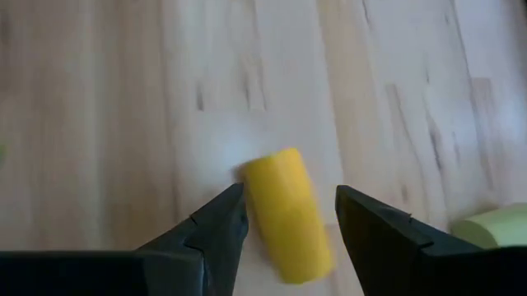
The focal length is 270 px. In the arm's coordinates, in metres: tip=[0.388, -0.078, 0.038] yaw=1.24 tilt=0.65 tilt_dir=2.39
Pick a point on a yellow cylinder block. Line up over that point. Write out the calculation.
Yellow cylinder block: at (288, 215)
Going straight down, the gripper lands at: (274, 197)
Gap right in the picture ≈ 0.007 m
Gap up in the picture ≈ -0.009 m
Picture right, in the arm's axes = (cos(yaw), sin(yaw)) = (cos(1.24), sin(1.24)) = (0.325, 0.946)
Picture up, in the arm's axes = (-sin(yaw), cos(yaw)) = (-0.946, 0.325)
Move = gap right · picture right + gap up · picture up = 0.007 · (0.325, 0.946) + (-0.009) · (-0.946, 0.325) = (0.011, 0.004) m
New position = tip + move = (0.388, -0.078) + (0.011, 0.004) = (0.399, -0.074) m
Length of the move = √(0.011² + 0.004²) = 0.012 m
Lined up before moving (within 0.02 m)? 0.012 < 0.02, so yes
